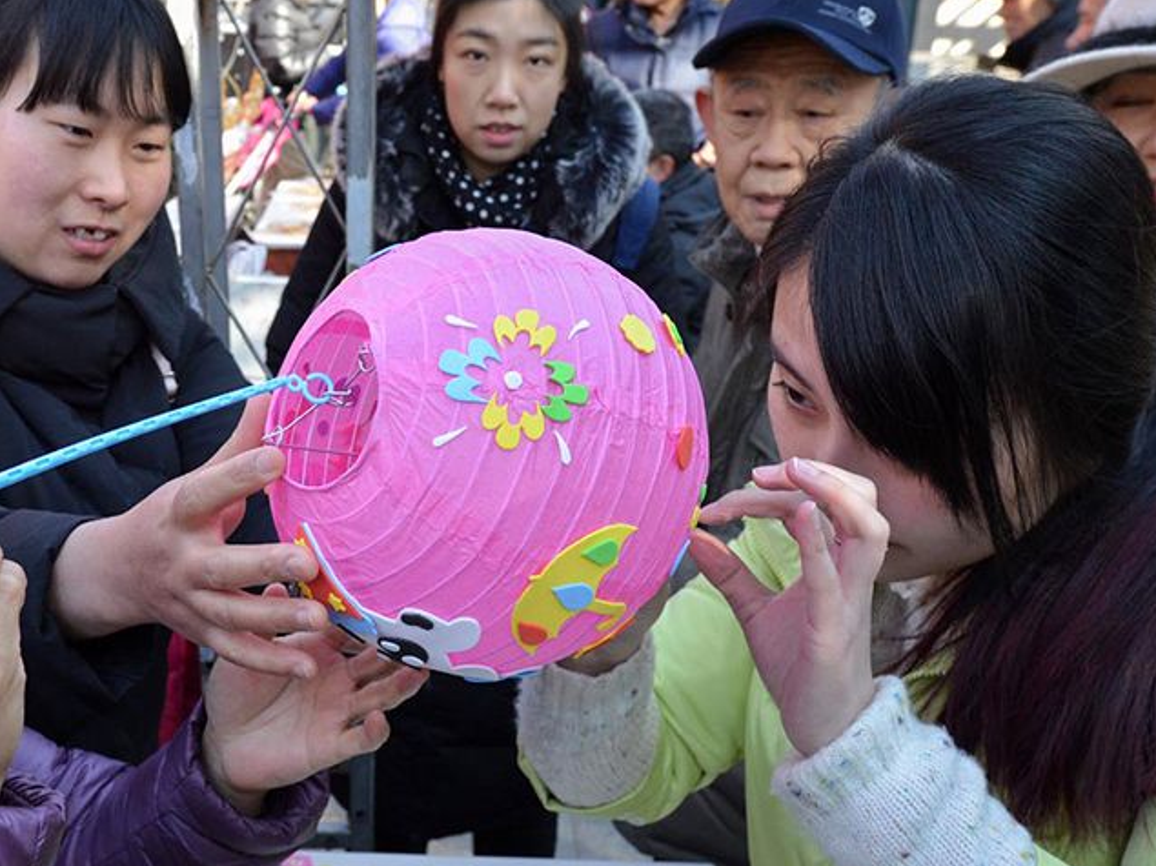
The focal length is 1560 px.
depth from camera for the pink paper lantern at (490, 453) About 32.0 in
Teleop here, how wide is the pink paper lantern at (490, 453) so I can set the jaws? About 9.4 in
